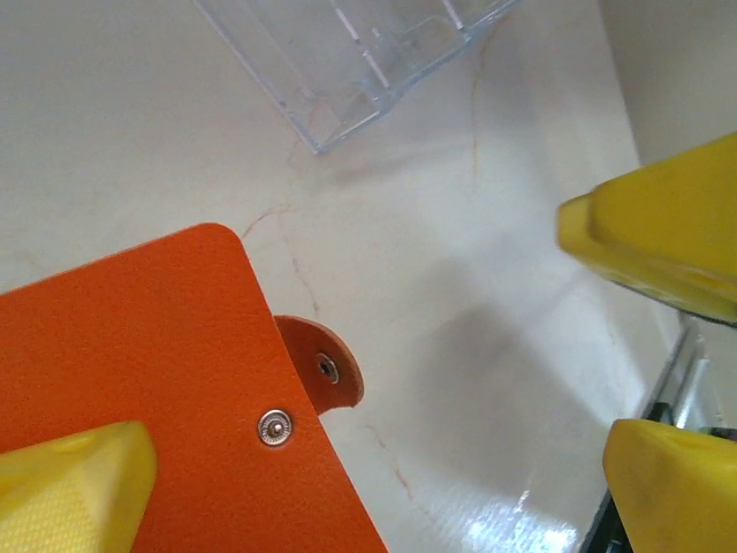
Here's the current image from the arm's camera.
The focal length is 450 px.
Distance of the metal stud at (274, 429) from the lens? (Unit: cm) Answer in a sentence.
The camera depth at the metal stud at (274, 429) is 10.4 cm.
Where's the metal stud at (274, 429) relative to the claw, left or right? Answer in a sentence.
With the gripper as reference, the metal stud at (274, 429) sits to the left.
